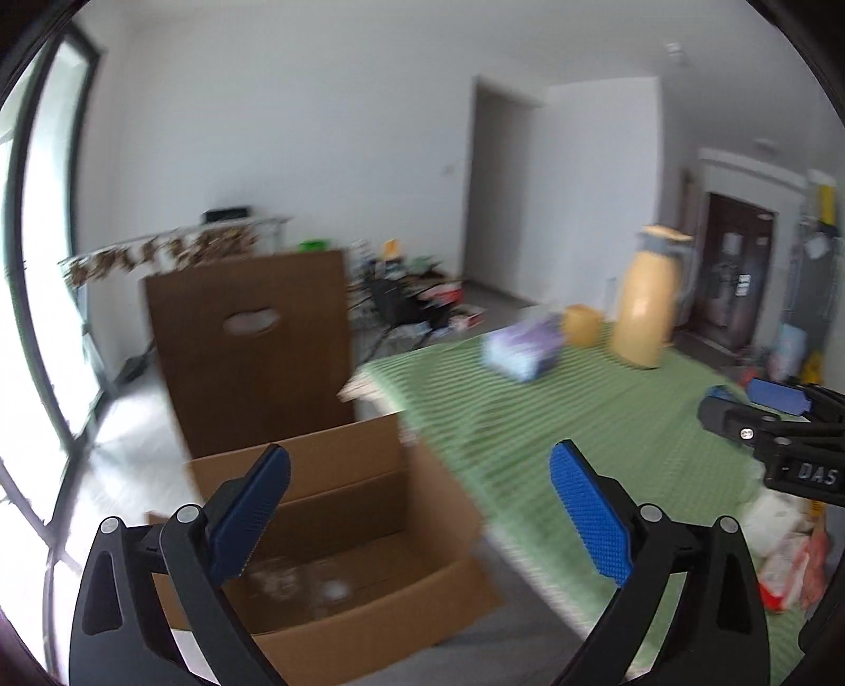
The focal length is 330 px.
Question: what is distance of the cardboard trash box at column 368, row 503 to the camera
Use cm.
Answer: I'd say 41.4 centimeters.

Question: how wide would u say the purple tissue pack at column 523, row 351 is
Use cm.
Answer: Looks like 9.3 centimeters.

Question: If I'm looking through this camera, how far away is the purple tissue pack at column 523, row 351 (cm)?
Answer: 50.0 centimeters or so.

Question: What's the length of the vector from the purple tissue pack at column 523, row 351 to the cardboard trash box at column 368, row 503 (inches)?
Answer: Looks like 12.9 inches.

